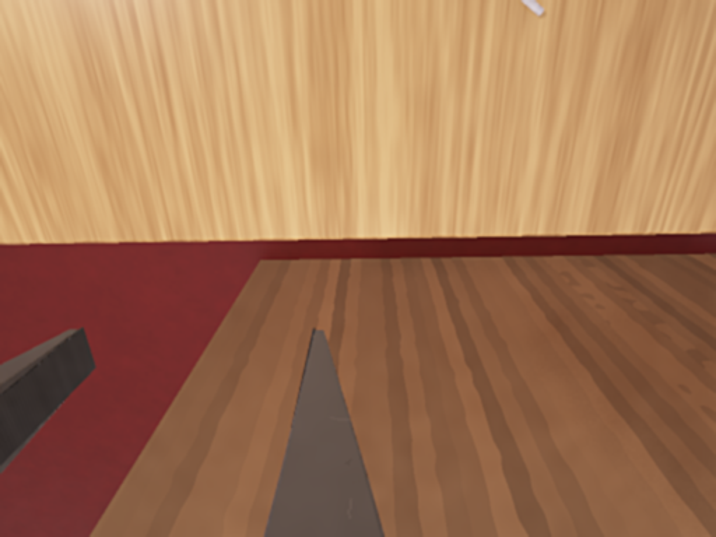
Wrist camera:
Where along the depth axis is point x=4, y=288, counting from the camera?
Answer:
114.8 cm
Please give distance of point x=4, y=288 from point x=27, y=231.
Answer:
120.9 cm
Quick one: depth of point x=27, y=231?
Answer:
24.1 cm
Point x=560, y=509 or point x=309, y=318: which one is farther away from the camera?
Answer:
point x=309, y=318
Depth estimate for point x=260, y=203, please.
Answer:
23.0 cm
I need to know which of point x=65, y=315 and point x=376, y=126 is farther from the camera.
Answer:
point x=65, y=315
